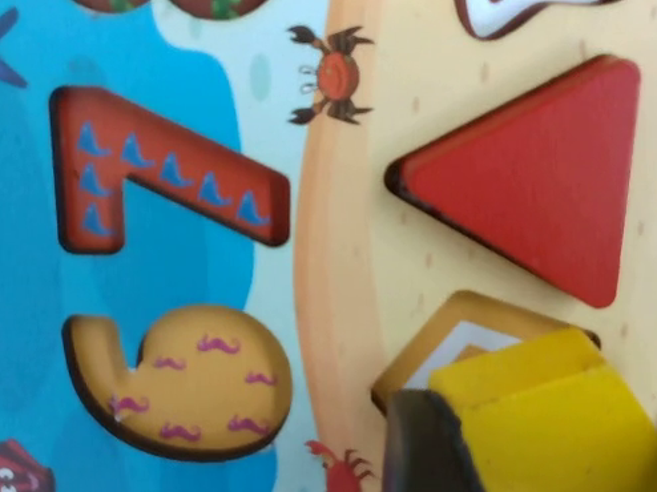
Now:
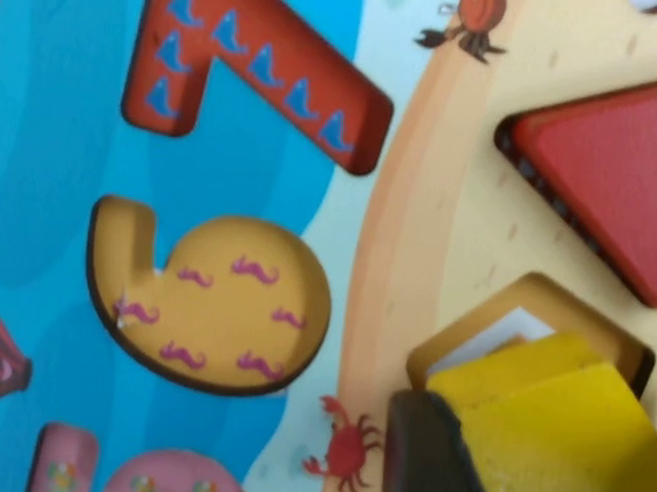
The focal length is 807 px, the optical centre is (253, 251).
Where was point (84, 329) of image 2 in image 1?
[87, 431]
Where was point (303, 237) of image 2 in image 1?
[246, 310]
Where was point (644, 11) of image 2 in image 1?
[488, 38]
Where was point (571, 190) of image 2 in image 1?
[462, 217]
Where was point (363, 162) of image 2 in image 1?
[280, 231]
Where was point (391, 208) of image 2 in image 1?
[315, 266]
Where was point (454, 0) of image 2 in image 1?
[311, 79]
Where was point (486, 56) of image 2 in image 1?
[355, 118]
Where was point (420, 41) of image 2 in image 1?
[294, 121]
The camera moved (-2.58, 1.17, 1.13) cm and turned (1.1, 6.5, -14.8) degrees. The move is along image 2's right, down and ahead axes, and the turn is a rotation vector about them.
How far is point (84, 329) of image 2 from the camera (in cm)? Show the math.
In image 1: (87, 431)
Lens distortion: small
With the camera's turn undone = (87, 431) rotated by (-1.1, -6.5, 14.8) degrees = (-56, 391)
Disparity in x = -56 - 84 = -140 px
Pixels from centre = -56 - 253 = -309 px
Depth = (focal length * move right - pixels from centre * move ahead) / disparity = (807 * (-2.58) - (-309) * 1.13) / (-140) = (-2082.06 - (-349.17)) / (-140) = -1732.89 / (-140) = 12.4 cm
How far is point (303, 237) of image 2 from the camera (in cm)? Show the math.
In image 1: (246, 310)
Lens distortion: small
With the camera's turn undone = (246, 310) rotated by (-1.1, -6.5, 14.8) degrees = (138, 310)
Disparity in x = 138 - 303 = -165 px
Pixels from centre = 138 - 253 = -115 px
Depth = (focal length * move right - pixels from centre * move ahead) / disparity = (807 * (-2.58) - (-115) * 1.13) / (-165) = (-2082.06 - (-129.95)) / (-165) = -1952.11 / (-165) = 11.8 cm
